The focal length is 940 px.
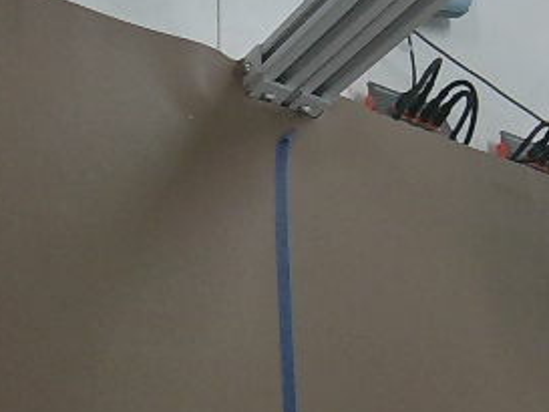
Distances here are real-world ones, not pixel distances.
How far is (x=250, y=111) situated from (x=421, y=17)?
14.2 centimetres

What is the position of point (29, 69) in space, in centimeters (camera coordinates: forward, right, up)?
(58.8, -15.5, 8.6)

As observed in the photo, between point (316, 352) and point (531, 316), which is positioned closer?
point (316, 352)

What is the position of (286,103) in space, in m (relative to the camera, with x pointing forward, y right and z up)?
(0.689, 0.009, 0.075)

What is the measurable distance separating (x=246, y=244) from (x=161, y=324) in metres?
0.092

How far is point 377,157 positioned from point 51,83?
0.266 m

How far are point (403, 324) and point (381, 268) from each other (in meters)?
0.044

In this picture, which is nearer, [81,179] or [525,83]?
[81,179]

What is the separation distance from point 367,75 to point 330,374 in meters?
0.394

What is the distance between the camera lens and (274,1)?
35.84 inches

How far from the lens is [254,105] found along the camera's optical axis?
0.682 m

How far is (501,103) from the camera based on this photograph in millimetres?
1037

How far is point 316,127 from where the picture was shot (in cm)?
71.0

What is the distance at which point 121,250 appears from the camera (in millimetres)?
570

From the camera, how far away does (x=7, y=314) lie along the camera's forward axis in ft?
1.681

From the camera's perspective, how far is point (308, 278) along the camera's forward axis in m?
0.643

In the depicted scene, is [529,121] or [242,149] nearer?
[242,149]

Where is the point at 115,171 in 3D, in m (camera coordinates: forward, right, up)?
(0.593, -0.101, 0.022)

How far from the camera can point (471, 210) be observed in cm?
77.1

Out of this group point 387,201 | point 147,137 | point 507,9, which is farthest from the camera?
point 507,9

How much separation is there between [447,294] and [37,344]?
33.0 cm

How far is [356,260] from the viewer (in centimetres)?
67.6

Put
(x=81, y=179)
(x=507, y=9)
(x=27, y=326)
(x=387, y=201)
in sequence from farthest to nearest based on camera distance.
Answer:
(x=507, y=9), (x=387, y=201), (x=81, y=179), (x=27, y=326)
